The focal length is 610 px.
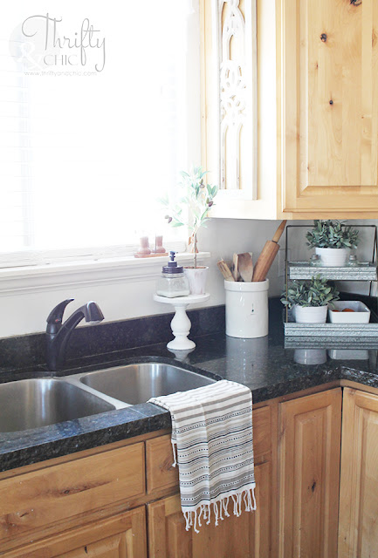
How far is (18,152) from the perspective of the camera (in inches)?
73.4

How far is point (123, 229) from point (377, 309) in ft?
3.37

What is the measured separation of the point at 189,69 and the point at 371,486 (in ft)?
5.02

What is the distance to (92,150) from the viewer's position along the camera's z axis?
2014 millimetres

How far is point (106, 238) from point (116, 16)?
0.74 meters

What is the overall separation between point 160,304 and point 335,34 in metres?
1.07

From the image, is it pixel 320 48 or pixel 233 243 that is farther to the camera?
pixel 233 243

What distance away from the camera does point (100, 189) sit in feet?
6.70

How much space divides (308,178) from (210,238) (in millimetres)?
519

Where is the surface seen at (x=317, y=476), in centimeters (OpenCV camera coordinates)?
(39, 59, 183)

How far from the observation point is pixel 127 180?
2104mm

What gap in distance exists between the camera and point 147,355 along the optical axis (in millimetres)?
2012

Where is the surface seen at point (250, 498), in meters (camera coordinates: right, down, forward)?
(0.16, 0.58, 1.61)

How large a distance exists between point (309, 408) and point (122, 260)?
2.56 ft

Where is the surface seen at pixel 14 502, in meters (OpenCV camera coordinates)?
(-0.36, 0.46, 1.26)

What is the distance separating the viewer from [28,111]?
187 cm

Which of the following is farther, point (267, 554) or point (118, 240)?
point (118, 240)

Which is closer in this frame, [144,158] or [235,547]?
[235,547]

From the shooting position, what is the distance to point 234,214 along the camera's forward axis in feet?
6.98

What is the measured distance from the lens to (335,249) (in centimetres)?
221

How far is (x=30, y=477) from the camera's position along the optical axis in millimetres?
1279
